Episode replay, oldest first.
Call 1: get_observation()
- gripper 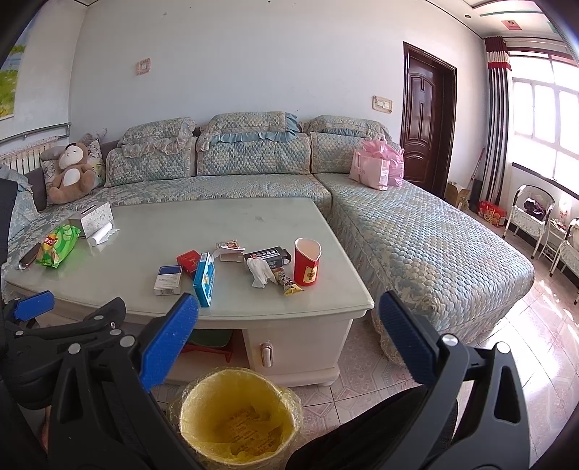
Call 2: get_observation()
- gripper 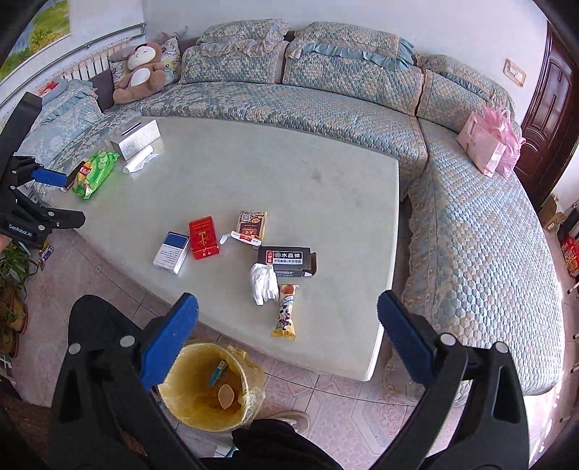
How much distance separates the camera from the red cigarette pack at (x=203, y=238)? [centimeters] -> 44.1 cm
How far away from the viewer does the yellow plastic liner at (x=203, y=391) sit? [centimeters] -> 54.5 cm
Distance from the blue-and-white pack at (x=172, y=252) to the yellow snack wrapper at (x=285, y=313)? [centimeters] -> 26.4 cm
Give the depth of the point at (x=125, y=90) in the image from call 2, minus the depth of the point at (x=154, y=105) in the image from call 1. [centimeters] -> -46.4 cm
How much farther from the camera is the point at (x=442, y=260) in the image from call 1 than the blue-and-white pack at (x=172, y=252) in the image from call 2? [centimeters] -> 25.5 cm
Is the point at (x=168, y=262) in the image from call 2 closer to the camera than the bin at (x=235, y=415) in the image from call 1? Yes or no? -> yes
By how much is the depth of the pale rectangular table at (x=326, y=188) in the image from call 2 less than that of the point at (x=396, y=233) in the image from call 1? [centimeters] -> 27.8 cm
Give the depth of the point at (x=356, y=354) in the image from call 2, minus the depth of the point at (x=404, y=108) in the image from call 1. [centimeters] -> -179.5 cm
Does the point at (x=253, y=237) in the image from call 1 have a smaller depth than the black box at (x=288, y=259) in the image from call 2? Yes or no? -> no
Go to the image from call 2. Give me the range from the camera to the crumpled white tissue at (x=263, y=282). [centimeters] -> 36.8 cm
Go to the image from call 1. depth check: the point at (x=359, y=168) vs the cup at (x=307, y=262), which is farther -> the point at (x=359, y=168)
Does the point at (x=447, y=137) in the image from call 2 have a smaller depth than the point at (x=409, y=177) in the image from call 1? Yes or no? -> yes
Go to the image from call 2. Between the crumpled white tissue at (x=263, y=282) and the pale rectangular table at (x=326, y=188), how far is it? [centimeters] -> 31.8 cm
